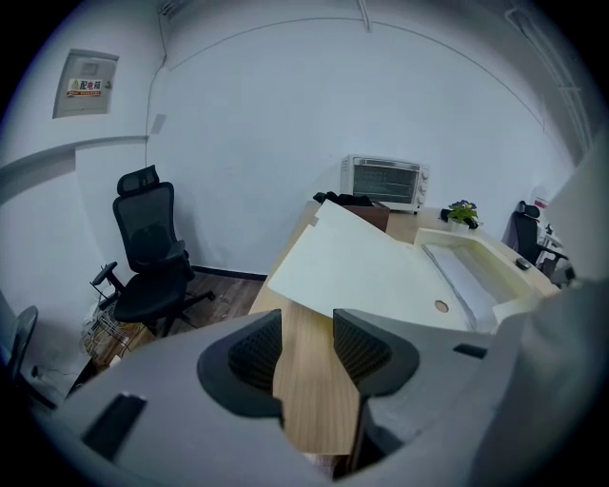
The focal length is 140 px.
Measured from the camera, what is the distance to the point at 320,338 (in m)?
0.162

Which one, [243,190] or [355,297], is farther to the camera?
[243,190]

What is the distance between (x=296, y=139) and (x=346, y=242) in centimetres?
82.3

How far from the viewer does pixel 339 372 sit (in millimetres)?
124

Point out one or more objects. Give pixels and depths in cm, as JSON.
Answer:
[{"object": "toaster oven", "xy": [383, 183], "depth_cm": 60.7}]

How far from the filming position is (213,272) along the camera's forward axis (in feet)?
4.572

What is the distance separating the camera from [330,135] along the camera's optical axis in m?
0.734

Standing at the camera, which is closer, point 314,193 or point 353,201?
point 353,201

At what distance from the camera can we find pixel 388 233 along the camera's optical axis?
0.438 meters

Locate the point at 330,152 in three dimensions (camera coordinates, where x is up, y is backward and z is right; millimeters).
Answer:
(534, -782, 143)

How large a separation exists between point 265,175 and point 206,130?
583mm

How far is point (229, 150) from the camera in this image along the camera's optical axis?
819 millimetres

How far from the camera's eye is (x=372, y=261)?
22.5cm

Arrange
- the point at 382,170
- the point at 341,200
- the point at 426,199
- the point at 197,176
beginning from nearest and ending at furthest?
the point at 341,200 < the point at 382,170 < the point at 426,199 < the point at 197,176

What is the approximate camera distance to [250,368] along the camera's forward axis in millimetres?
66

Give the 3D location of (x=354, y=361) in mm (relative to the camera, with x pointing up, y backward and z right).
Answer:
(-85, -80, 33)

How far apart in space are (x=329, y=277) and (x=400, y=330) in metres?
0.100

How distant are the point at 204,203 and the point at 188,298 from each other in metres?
0.887
